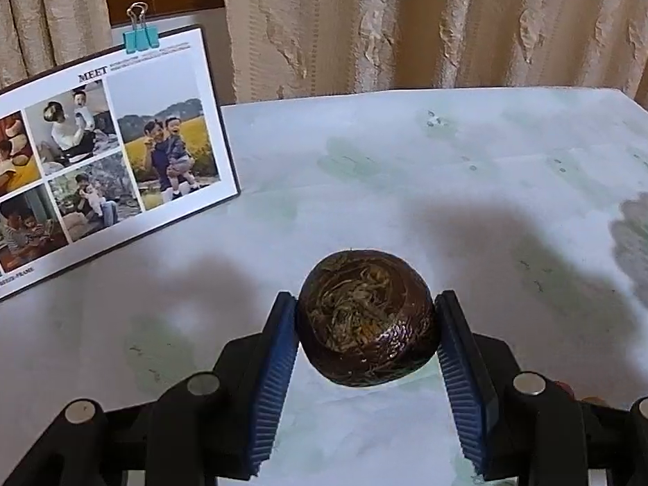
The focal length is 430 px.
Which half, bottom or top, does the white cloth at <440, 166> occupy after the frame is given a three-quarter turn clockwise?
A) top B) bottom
A) top
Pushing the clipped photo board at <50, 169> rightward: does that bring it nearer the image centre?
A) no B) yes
B) yes
